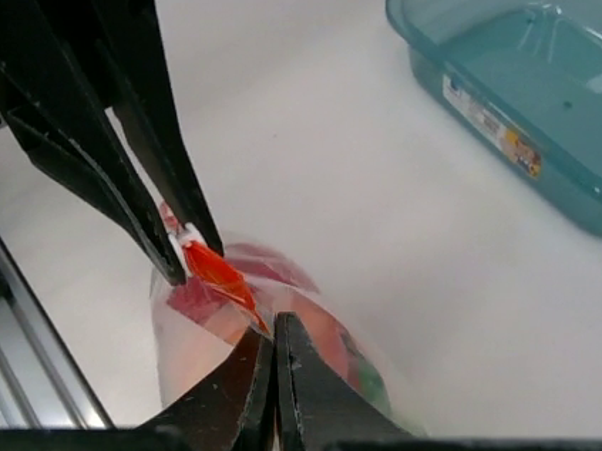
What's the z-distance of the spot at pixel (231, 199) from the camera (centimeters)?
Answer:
52.6 centimeters
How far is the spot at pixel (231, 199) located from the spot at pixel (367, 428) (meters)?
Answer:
0.462 meters
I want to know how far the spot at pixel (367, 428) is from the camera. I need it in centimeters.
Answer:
7.4 centimeters
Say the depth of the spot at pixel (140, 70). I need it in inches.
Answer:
6.3 inches
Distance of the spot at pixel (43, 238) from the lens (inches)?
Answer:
20.6 inches
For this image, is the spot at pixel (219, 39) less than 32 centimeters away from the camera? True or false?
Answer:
false
